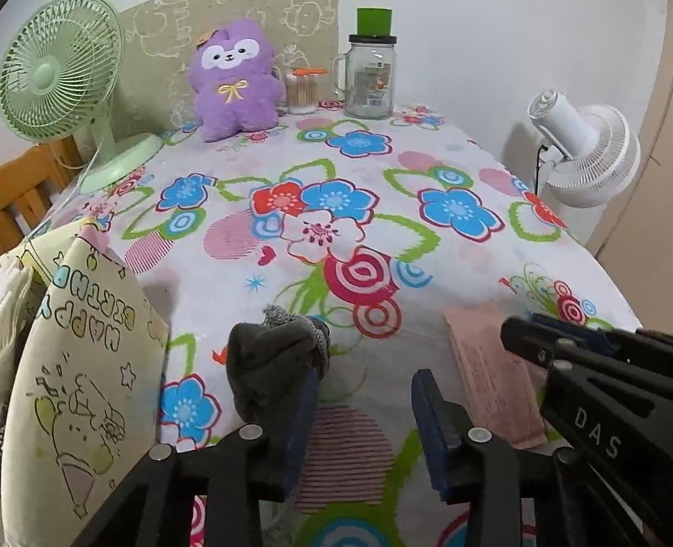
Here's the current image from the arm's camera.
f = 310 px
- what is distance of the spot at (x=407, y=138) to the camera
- around 38.8 centimetres
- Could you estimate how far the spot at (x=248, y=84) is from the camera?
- around 37.9 centimetres
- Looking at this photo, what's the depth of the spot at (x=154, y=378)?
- around 14.2 centimetres
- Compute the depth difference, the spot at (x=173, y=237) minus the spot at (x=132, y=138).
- around -18.7 centimetres
